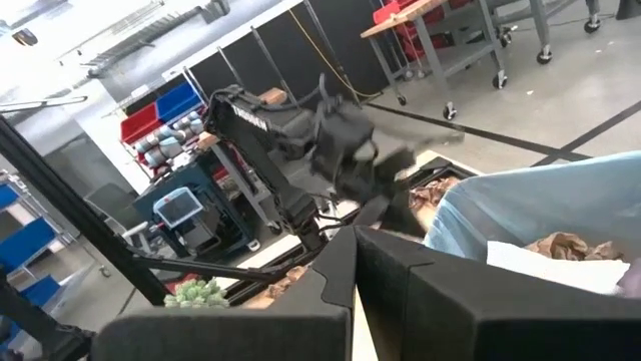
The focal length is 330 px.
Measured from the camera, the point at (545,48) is 3.01 m away.
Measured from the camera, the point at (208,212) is 2.72 m away.
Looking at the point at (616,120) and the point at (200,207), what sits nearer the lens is the point at (616,120).
